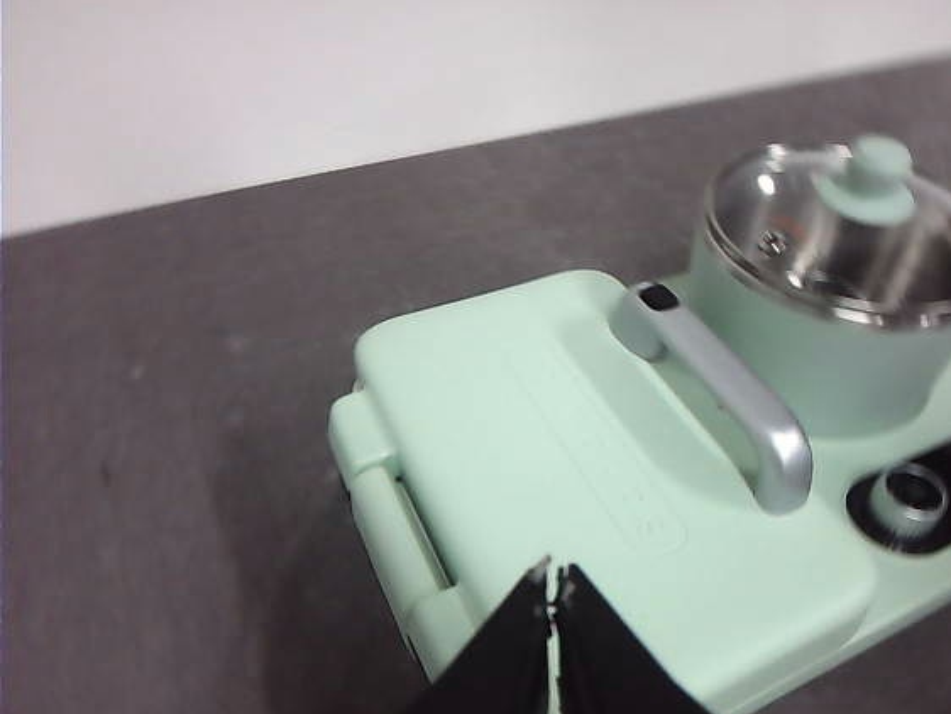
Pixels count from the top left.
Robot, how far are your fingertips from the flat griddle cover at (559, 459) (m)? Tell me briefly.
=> 0.239 m away.
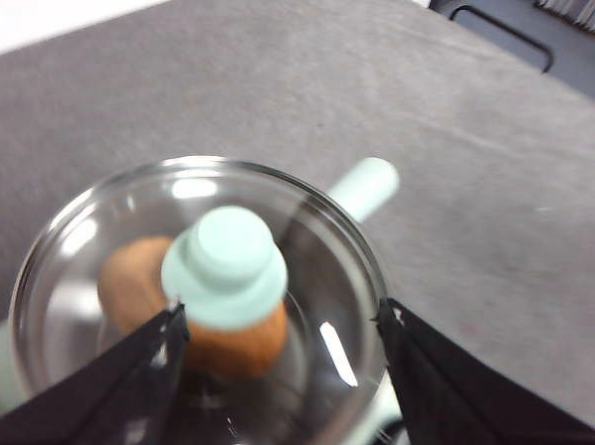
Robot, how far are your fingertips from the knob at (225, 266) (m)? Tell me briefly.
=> 0.044 m away.
